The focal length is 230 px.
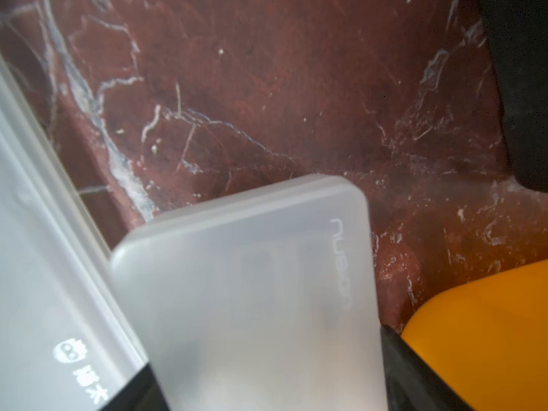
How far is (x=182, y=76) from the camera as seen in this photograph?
9.0 cm

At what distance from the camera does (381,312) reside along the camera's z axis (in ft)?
0.422

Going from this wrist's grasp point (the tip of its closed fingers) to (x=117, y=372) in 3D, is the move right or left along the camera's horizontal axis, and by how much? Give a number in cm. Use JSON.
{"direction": "left", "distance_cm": 6.8}

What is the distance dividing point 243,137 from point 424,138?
86mm

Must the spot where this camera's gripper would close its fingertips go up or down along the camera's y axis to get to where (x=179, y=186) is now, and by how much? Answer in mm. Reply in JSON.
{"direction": "up", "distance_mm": 57}

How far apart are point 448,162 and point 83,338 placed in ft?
0.581

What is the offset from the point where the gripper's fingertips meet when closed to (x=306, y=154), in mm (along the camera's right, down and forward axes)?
(10, -71, 7)

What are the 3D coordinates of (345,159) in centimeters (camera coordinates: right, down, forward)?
(3.3, -2.0, 10.6)

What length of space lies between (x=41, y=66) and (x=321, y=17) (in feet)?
0.339

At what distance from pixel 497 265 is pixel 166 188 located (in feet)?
0.613

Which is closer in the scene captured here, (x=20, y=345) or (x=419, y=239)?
(x=20, y=345)

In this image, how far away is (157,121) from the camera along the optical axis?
0.092m

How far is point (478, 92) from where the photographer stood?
0.106 meters

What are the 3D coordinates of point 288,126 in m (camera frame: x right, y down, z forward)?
(0.007, -0.032, 0.099)

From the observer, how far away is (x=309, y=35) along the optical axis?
0.301 ft

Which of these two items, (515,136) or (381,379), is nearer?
(381,379)

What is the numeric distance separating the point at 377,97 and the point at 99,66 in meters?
0.110

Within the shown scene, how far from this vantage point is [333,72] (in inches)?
3.78

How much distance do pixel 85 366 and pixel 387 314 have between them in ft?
0.474

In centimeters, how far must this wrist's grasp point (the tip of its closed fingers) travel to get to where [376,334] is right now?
3.7

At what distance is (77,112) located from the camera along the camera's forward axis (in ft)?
0.289

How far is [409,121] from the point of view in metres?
0.105

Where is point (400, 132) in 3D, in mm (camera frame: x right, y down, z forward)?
(60, -32, 106)

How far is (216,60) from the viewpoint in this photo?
3.53 inches
